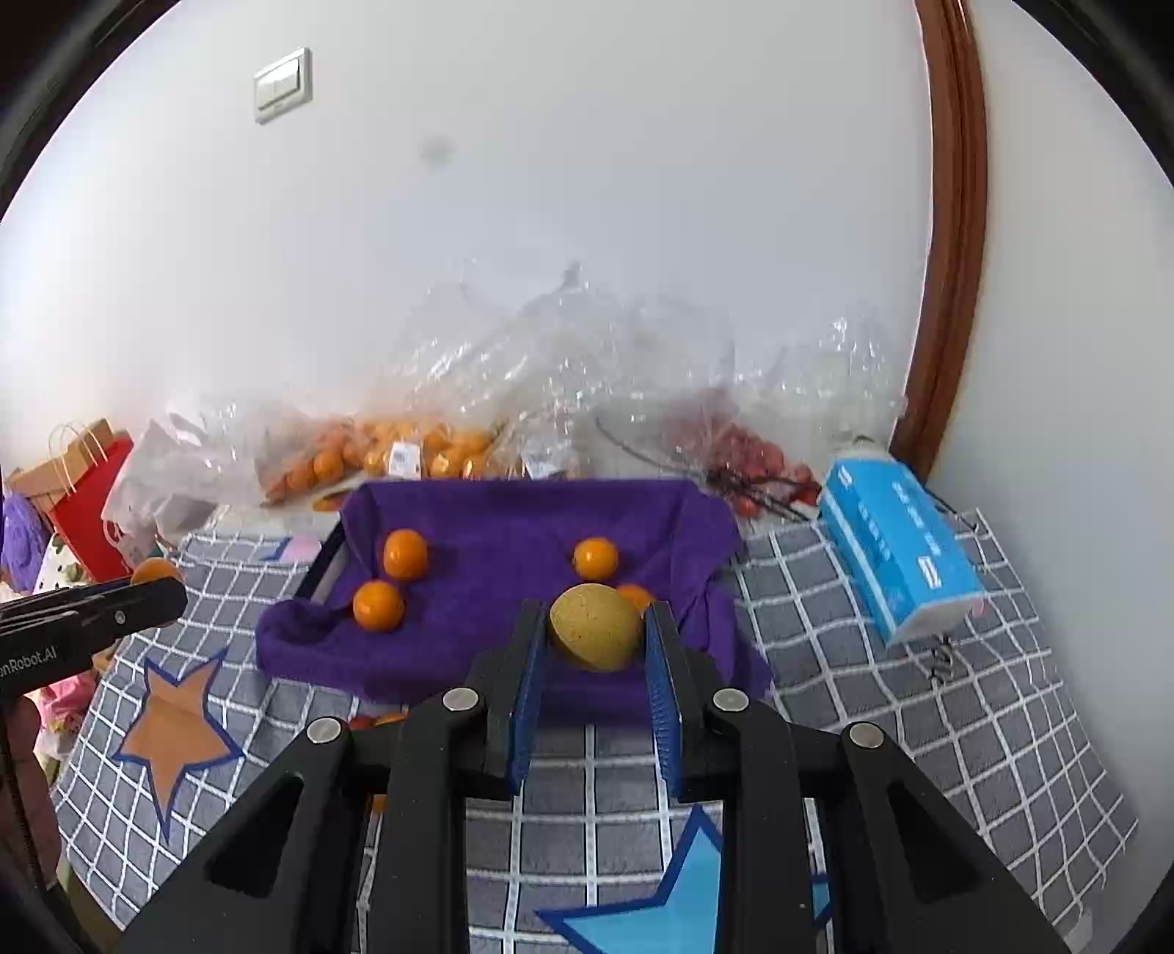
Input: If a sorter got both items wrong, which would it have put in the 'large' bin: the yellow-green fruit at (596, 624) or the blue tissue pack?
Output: the yellow-green fruit
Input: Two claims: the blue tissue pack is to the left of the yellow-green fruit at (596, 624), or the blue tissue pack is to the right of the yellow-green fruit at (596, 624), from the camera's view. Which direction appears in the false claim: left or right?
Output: left
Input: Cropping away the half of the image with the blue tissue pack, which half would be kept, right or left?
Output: left
